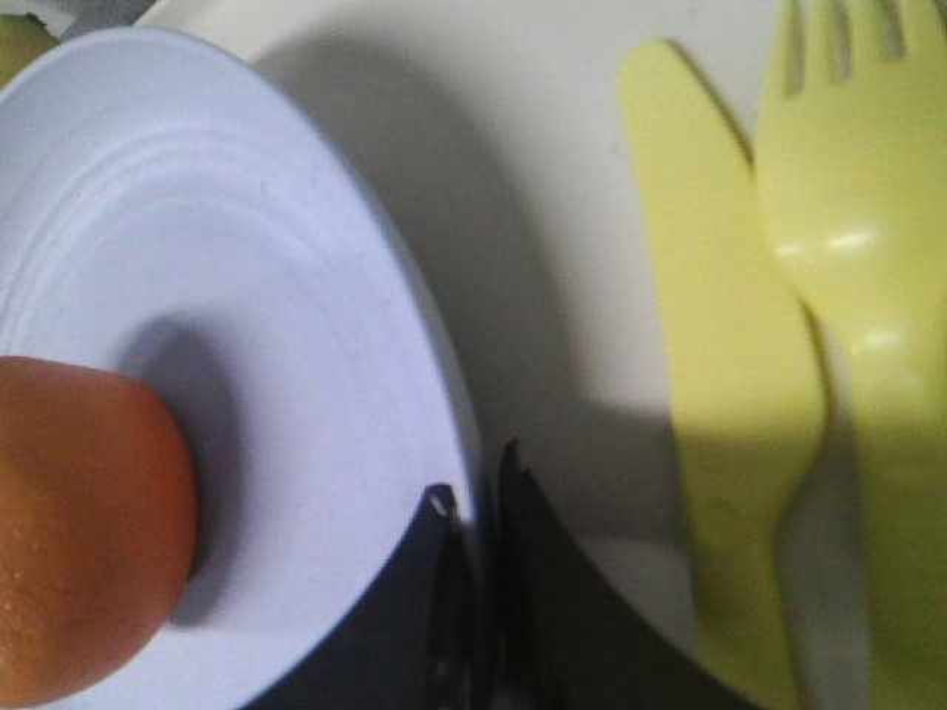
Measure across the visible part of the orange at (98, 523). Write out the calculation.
True span ≈ 6.3 cm
Edges: (98, 370), (98, 679)
Apparent span = 679 - 370 = 309 px
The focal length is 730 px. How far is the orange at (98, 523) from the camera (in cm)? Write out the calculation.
Distance from the camera = focal length * true span / apparent span = 730 * 6.3 / 309 = 14.9 cm
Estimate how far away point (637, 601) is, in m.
0.116
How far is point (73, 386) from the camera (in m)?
0.151
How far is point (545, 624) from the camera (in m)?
0.074
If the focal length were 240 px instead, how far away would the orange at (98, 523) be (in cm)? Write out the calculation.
Distance from the camera = focal length * true span / apparent span = 240 * 6.3 / 309 = 4.9 cm
